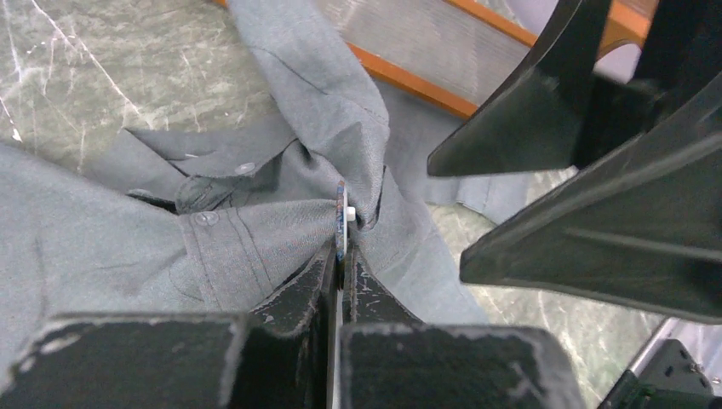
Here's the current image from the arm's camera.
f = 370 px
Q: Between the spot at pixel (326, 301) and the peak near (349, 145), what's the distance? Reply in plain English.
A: Roughly 9.9cm.
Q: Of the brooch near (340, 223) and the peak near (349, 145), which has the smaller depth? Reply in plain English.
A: Looks like the brooch.
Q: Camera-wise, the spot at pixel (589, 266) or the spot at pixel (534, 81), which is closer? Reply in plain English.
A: I'd say the spot at pixel (589, 266).
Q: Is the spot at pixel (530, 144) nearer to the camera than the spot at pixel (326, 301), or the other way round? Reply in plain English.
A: the spot at pixel (326, 301)
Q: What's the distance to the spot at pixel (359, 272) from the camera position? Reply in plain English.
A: I'd estimate 10.9cm.
